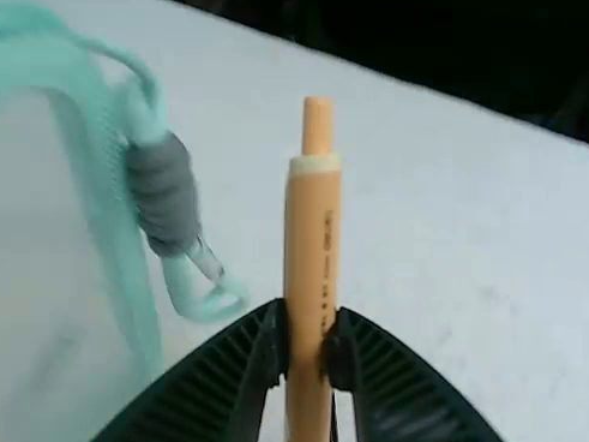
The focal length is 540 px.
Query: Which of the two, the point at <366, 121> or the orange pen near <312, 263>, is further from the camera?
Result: The farther one is the point at <366, 121>.
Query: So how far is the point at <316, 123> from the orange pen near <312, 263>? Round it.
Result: I'd say 0.03 m.
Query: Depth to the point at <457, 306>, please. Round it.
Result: Around 0.33 m.
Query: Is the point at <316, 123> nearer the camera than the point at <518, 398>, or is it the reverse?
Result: The point at <316, 123> is the nearer one.
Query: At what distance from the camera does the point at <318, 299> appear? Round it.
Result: Somewhere near 0.13 m.
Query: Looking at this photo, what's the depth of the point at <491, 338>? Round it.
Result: Estimated at 0.32 m.
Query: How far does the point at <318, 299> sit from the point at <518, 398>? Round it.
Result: Close to 0.22 m.
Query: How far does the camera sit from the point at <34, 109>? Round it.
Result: Roughly 0.39 m from the viewpoint.
